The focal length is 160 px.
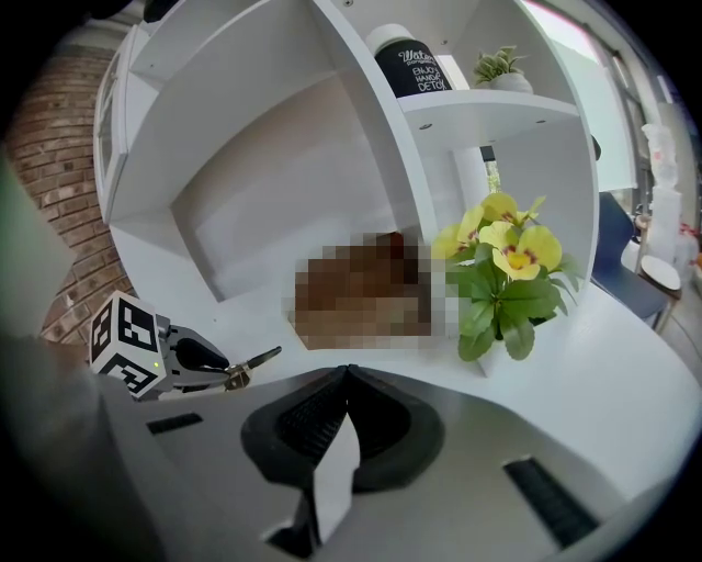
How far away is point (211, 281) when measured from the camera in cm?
61.5

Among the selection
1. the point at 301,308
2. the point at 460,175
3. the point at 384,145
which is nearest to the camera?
the point at 384,145

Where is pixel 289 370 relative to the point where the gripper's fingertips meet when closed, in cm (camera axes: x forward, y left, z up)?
(12.7, 8.9, -8.4)

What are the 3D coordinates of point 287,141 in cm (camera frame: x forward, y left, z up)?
(36.0, 17.3, 39.5)

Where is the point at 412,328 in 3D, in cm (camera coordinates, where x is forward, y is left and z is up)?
(20.7, -8.3, -6.0)

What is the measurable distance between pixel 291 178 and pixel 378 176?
0.803 ft

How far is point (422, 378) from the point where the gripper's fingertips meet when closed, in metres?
0.109

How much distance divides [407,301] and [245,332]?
16.76 inches

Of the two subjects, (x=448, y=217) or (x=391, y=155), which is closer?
(x=391, y=155)

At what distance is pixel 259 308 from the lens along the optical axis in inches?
18.70

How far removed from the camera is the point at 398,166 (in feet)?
0.445

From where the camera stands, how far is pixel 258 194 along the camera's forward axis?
0.437 metres

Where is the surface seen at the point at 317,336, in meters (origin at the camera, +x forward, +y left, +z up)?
(0.242, 0.050, -0.081)

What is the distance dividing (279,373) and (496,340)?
27.9cm

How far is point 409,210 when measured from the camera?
0.518 ft

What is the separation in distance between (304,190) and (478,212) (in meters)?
0.446

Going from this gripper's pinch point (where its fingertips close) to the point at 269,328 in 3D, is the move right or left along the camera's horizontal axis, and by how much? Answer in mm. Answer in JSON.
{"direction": "left", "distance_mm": 190}

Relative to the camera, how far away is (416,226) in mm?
152

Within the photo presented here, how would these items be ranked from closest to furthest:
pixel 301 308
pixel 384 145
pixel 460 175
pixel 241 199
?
pixel 384 145 < pixel 301 308 < pixel 460 175 < pixel 241 199

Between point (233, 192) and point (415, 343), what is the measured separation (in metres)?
0.645

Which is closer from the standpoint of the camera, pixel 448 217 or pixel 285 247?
pixel 448 217

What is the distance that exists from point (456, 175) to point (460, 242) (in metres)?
0.382

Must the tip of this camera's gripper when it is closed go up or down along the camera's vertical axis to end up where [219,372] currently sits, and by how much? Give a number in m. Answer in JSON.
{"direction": "down", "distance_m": 0.083}

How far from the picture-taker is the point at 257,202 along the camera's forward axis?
1.471ft

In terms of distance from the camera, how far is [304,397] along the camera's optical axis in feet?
0.217

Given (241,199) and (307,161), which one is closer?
(307,161)

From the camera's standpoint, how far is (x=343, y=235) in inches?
18.62
